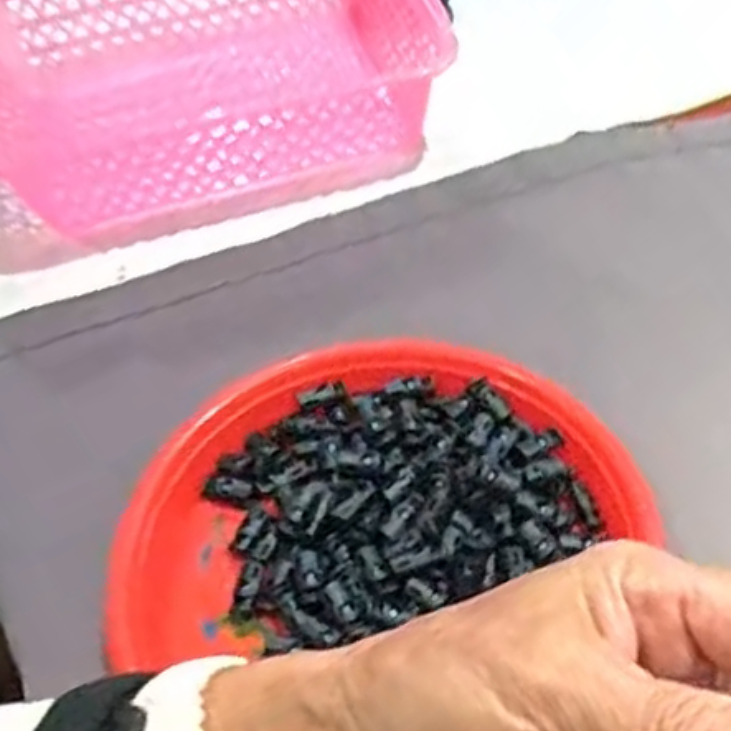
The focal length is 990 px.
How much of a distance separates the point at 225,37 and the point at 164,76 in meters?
0.065

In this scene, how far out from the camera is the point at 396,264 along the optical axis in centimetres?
62.4

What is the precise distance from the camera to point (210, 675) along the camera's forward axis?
0.261 metres

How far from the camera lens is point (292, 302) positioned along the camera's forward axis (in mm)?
618

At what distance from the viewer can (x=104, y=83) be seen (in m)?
0.774

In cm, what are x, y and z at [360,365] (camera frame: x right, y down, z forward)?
(-0.2, 0.1, 54.7)

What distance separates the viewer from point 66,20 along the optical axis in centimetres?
75.3

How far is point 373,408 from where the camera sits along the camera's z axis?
0.536 metres

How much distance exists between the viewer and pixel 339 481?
501mm

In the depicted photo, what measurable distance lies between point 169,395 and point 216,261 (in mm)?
89

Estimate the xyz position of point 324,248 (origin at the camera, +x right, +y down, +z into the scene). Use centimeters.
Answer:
(-2.4, -7.2, 63.7)

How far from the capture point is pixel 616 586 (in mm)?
213

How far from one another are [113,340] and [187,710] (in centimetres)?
38.9

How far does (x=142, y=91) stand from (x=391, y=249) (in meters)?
0.256

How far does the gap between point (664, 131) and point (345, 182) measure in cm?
21.7

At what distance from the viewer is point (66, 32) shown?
0.764 m

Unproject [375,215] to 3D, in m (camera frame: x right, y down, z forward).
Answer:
(0.008, -0.095, 0.650)
